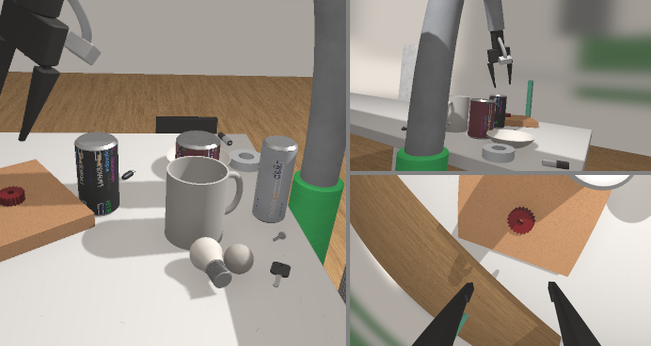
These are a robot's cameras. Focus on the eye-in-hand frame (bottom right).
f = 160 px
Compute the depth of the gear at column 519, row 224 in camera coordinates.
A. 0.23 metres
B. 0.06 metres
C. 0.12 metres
A
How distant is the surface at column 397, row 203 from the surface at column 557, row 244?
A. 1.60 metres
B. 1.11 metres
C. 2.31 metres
C
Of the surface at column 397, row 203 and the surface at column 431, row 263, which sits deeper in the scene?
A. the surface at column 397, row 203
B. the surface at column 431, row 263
B
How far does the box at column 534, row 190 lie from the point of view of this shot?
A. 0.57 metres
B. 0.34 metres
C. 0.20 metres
C
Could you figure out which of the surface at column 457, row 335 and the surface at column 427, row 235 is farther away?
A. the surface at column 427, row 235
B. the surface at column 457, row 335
B
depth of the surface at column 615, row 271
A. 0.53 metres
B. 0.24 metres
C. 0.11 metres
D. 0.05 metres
B
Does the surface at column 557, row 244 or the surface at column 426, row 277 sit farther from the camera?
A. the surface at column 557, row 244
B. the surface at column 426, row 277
B
